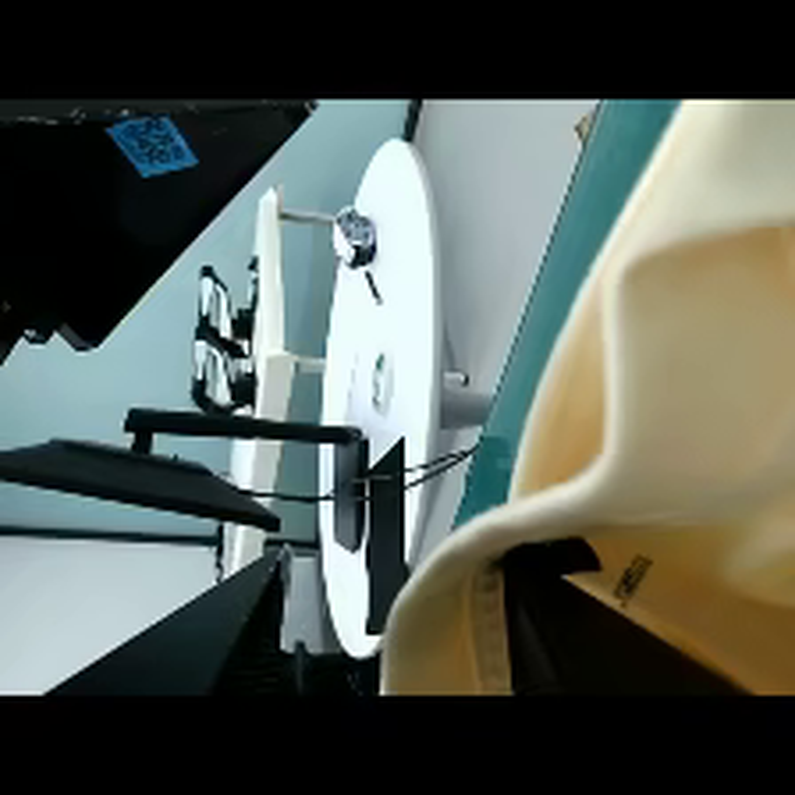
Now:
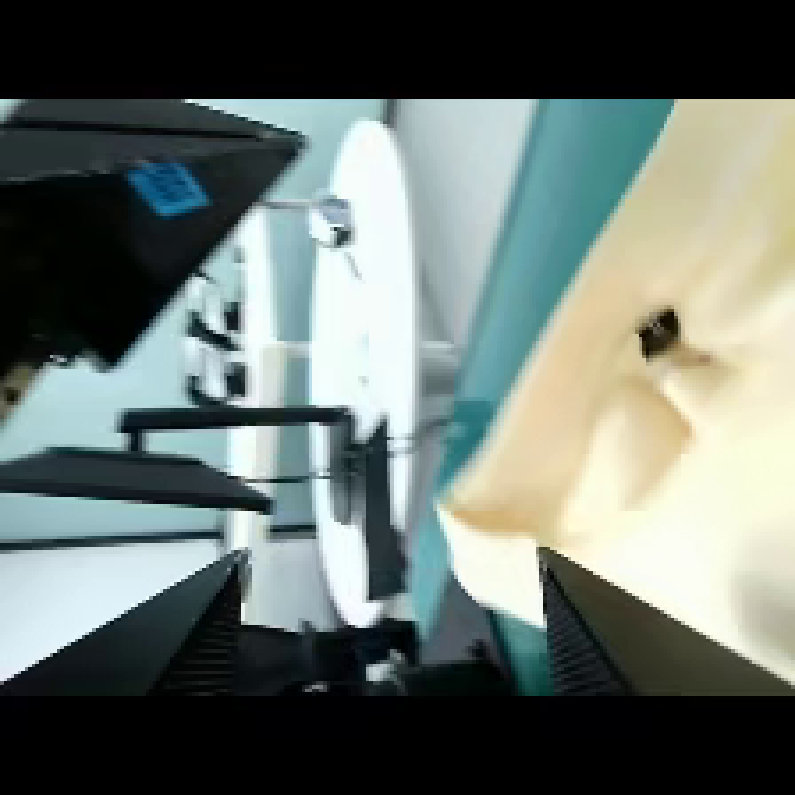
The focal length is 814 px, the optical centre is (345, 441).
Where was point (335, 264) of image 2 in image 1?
[354, 282]
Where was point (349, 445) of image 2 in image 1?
[362, 471]
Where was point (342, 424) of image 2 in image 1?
[353, 446]
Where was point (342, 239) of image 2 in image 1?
[363, 258]
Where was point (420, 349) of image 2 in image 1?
[441, 378]
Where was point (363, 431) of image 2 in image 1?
[375, 456]
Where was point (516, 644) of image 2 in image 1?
hidden
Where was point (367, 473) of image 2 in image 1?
[371, 499]
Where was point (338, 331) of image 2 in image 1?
[353, 351]
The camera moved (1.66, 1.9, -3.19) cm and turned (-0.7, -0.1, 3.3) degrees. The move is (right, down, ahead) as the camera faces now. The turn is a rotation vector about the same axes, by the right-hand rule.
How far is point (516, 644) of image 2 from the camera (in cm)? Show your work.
In image 1: hidden, so can't triangulate
Depth by eye ≈ 53.7 cm
